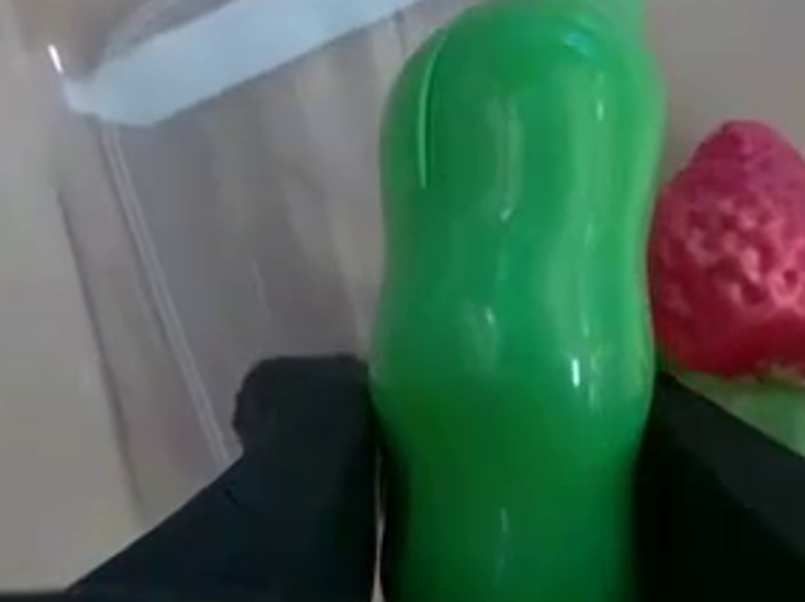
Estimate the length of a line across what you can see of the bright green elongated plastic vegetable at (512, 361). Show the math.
True size ≈ 2.8 cm
Endpoints: (372, 358), (652, 364)
Apparent size = √((652 − 372)² + (364 − 358)²) = 280 px
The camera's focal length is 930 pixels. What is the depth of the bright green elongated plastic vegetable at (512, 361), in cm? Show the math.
Distance = focal length × true size / apparent size = 930 × 2.8 / 280 = 9.3 cm
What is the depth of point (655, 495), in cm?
9.0
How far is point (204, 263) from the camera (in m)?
0.148
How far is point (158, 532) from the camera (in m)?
0.067
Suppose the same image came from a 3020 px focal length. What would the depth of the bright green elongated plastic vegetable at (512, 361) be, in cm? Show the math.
Distance = focal length × true size / apparent size = 3020 × 2.8 / 280 = 30.2 cm
